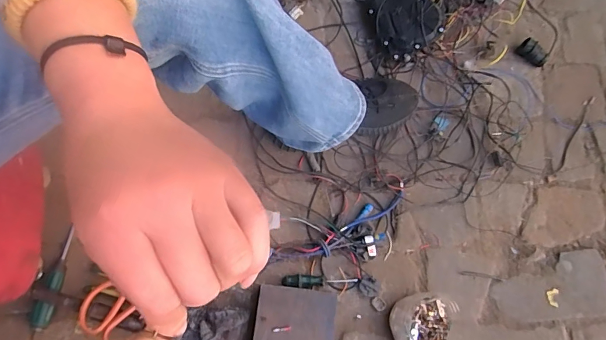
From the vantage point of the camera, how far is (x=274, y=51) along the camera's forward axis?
0.424m

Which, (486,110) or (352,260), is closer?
(352,260)

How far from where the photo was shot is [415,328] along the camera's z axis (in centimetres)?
63.6

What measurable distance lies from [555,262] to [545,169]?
0.537 feet

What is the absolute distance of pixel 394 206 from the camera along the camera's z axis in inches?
27.73

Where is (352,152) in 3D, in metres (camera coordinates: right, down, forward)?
(0.088, -0.031, 0.730)

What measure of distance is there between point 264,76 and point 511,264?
529 mm

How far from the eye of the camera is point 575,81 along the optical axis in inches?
31.48

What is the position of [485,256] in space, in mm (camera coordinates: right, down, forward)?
(311, 148, 704)

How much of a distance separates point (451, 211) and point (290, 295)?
0.316 metres

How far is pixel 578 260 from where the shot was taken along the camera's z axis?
70.1cm

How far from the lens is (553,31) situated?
817 millimetres

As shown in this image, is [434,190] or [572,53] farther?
[572,53]

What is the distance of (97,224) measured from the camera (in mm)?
175

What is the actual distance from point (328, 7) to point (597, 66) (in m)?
0.541

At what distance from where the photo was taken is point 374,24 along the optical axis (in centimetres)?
78.0

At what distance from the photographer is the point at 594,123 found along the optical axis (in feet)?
2.547

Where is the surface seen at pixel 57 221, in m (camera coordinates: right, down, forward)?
(-0.410, 0.086, 0.688)

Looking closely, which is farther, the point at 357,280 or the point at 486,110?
the point at 486,110

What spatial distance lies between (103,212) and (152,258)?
2.9 centimetres

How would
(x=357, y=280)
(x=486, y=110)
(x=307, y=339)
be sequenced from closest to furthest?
(x=307, y=339)
(x=357, y=280)
(x=486, y=110)

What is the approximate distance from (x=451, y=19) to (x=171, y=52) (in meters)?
0.603

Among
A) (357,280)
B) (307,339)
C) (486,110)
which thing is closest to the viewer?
(307,339)
